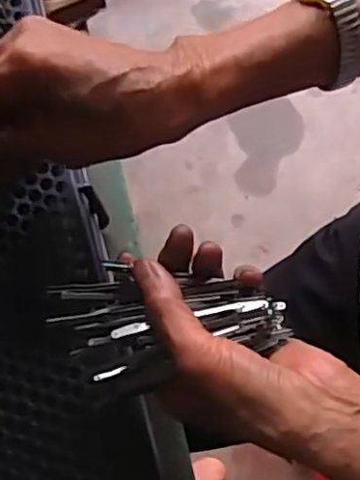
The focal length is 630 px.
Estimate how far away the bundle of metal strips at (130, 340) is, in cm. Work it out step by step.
Endpoints: (70, 358), (284, 303)
Physical size ≈ 11.5 cm
Size in the image = √((284 - 70)² + (358 - 303)²) = 221 px
Depth = focal length · physical size / size in the image = 630 · 11.5 / 221 = 32.8 cm
